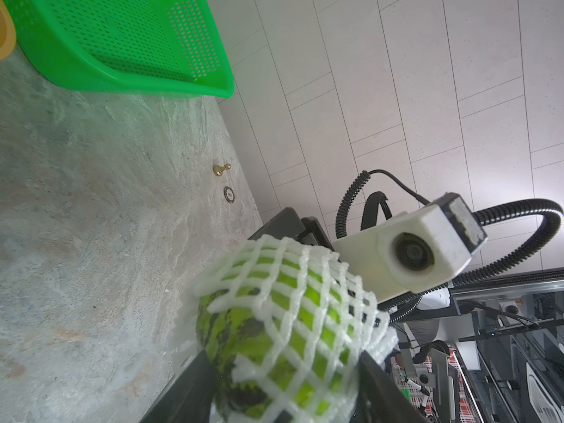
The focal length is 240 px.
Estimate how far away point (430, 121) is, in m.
0.56
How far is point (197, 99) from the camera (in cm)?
53.9
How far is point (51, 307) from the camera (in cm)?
23.7
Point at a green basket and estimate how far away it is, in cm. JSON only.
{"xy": [106, 46], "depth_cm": 35.7}
